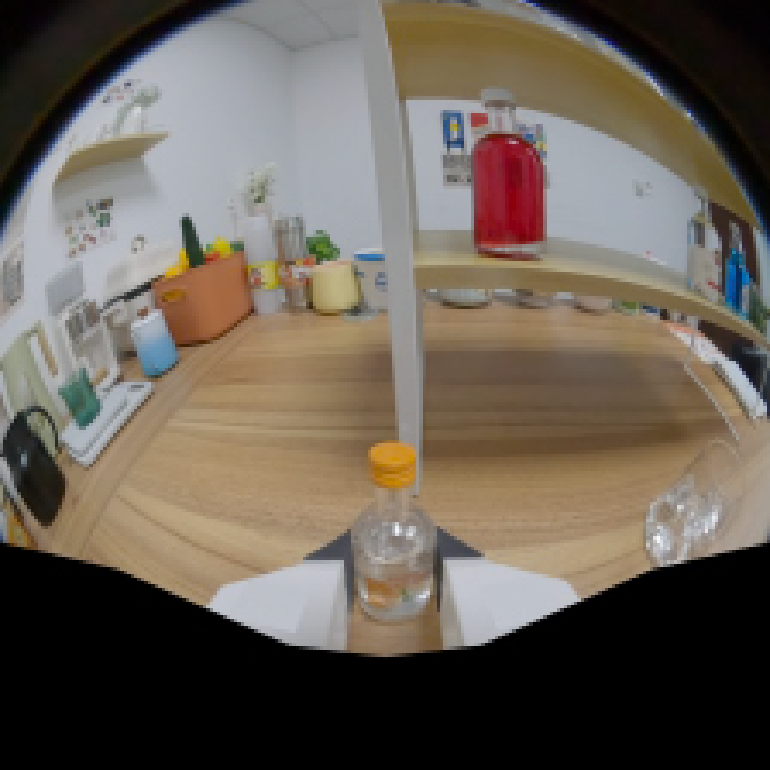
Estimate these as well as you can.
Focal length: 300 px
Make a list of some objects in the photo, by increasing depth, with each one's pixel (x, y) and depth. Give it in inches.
1. red liquid glass bottle: [507, 170], 4.0 in
2. wooden shelf: [441, 259], 5.0 in
3. blue bottle: [156, 352], 15.8 in
4. orange basket: [207, 300], 18.6 in
5. yellow cup: [335, 287], 20.5 in

